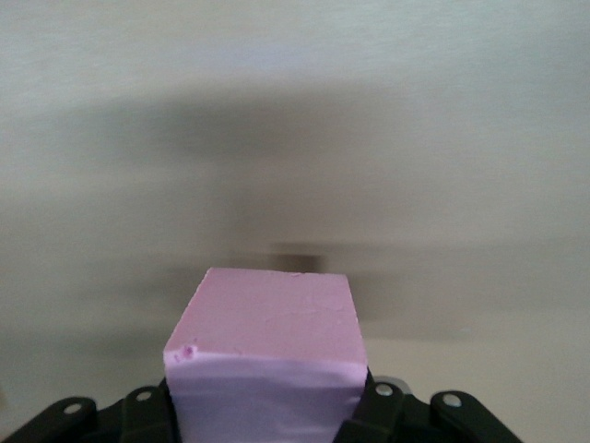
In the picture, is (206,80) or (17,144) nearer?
(206,80)

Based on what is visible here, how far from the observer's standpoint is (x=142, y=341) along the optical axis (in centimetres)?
22.5

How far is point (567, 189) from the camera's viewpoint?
0.533ft

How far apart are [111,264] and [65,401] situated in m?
0.111

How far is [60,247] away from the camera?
0.203m

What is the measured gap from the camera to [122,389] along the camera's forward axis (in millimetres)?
245

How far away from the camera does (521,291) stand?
18.6 cm

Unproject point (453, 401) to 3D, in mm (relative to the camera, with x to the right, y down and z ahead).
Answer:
(45, 52, 102)

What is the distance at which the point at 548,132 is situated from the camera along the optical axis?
0.504 feet

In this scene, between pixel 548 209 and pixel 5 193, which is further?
pixel 5 193

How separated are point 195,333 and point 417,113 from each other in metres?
0.126

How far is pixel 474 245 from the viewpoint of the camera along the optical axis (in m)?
0.178

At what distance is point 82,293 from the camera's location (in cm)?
21.4

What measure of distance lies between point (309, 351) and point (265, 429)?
3.0 centimetres

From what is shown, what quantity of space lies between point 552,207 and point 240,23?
0.539 feet

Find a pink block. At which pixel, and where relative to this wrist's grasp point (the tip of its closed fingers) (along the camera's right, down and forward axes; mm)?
(267, 365), offset (2, -19, -61)

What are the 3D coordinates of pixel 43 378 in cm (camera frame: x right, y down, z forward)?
(-17.8, 10.9, 24.8)

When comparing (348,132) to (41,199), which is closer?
(348,132)
